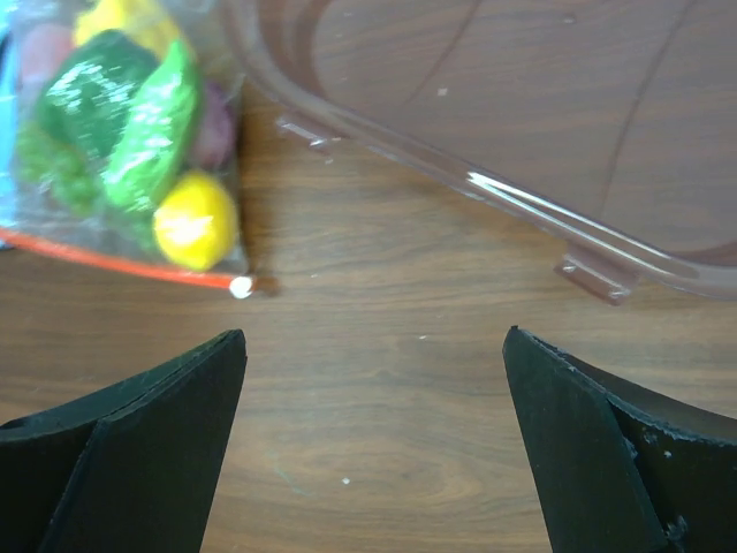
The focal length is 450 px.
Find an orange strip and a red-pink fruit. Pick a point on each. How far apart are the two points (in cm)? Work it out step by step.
Orange strip: at (37, 244), depth ≈ 39.8 cm
Red-pink fruit: at (213, 144), depth ≈ 36.6 cm
Offset across the image ≈ 18.7 cm
Depth offset = 39.8 − 36.6 = 3.2 cm
Straight-line distance = √(offset across the image² + depth offset²) = √(18.7² + 3.2²) = 19.0 cm
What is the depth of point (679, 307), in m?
0.309
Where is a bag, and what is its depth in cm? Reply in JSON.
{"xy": [123, 172], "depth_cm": 33.0}
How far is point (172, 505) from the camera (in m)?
0.097
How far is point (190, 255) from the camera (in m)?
0.361
